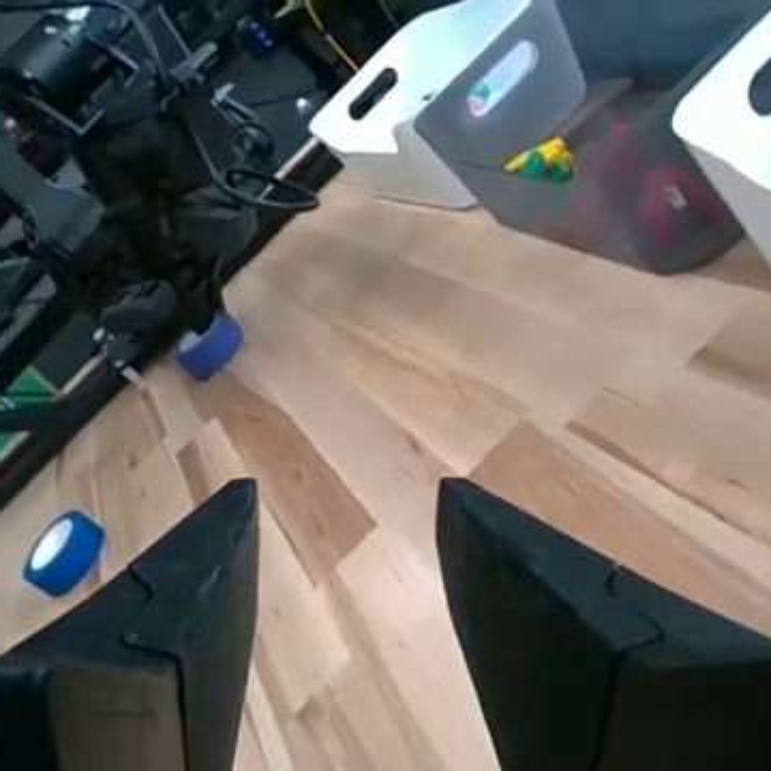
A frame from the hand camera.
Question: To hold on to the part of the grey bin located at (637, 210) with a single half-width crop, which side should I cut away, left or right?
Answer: left

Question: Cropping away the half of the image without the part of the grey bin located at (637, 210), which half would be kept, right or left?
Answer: right

